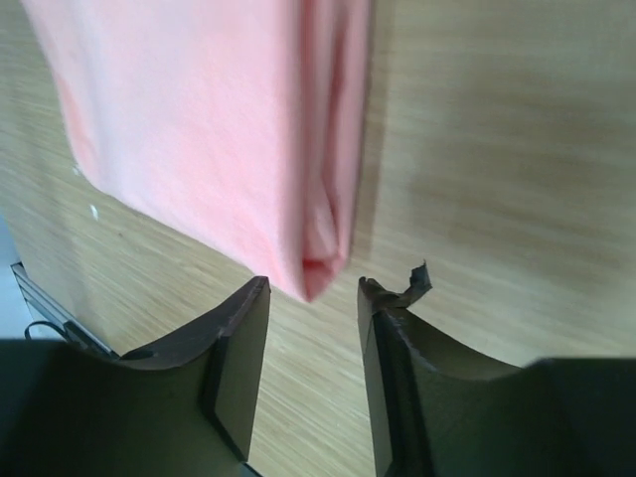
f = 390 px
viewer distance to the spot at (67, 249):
48cm
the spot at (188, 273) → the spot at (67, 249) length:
27cm
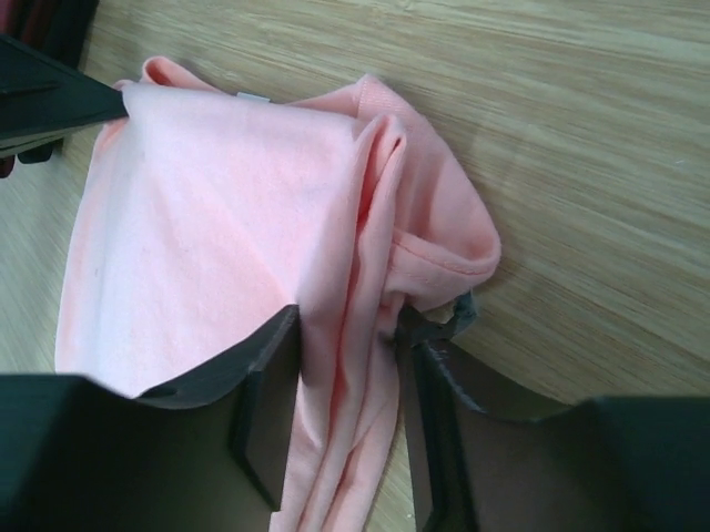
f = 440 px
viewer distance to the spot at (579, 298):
12cm
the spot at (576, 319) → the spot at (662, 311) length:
2cm
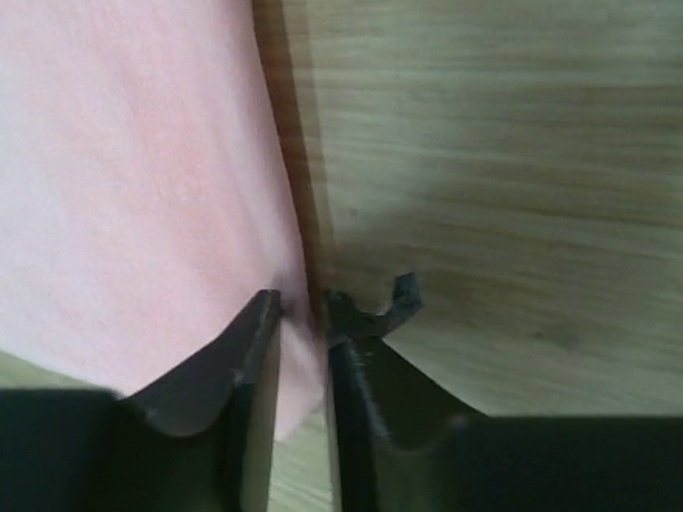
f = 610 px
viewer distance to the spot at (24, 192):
18cm
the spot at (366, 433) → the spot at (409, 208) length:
7cm
